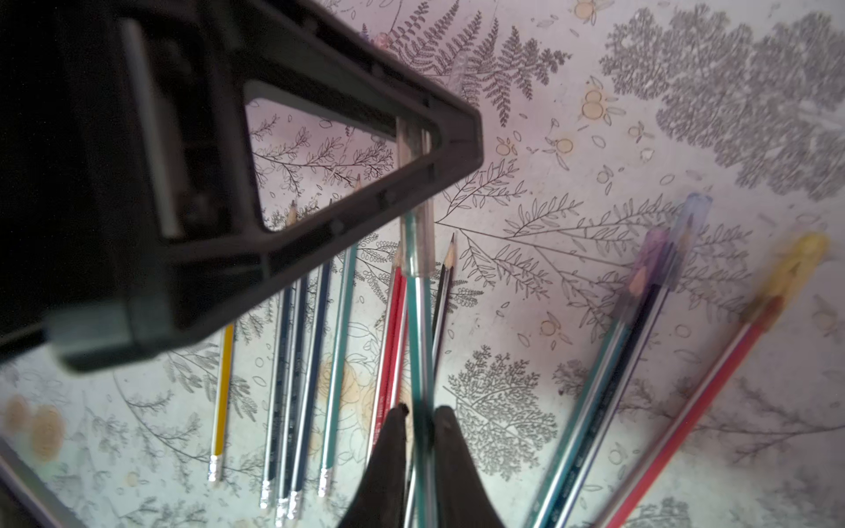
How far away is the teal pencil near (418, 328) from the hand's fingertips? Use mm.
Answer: 31
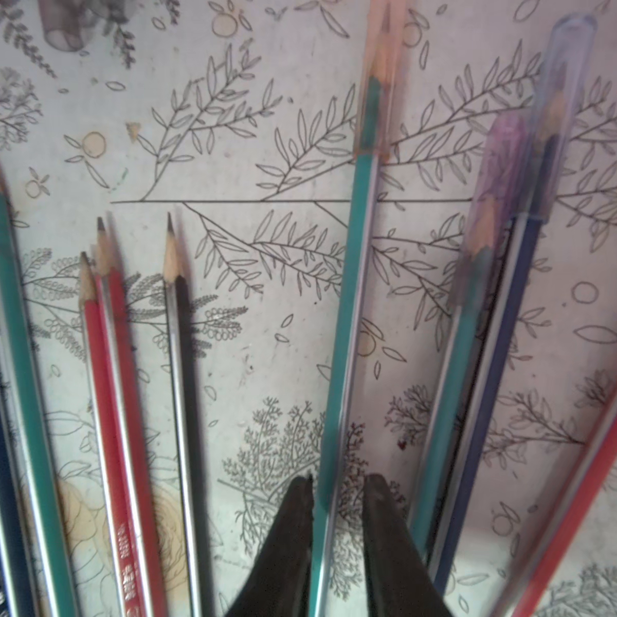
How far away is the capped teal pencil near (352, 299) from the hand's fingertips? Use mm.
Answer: 52
